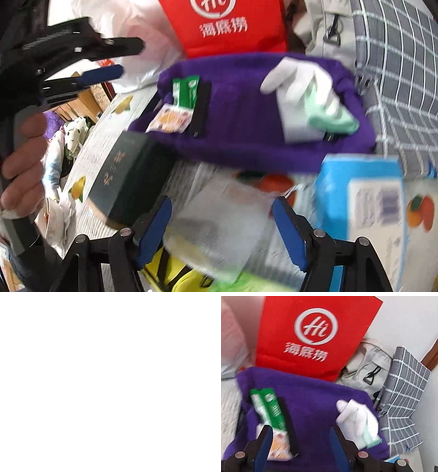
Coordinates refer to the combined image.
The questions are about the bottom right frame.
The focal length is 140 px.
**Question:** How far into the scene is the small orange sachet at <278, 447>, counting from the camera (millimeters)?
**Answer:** 198

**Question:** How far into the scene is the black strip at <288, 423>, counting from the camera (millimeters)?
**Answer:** 254

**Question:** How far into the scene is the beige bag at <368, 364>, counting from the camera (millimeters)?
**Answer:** 390

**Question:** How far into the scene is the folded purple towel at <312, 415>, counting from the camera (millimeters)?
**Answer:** 303

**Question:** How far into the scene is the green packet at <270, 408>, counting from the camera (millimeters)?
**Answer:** 251

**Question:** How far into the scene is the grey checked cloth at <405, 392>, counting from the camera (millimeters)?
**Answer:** 394

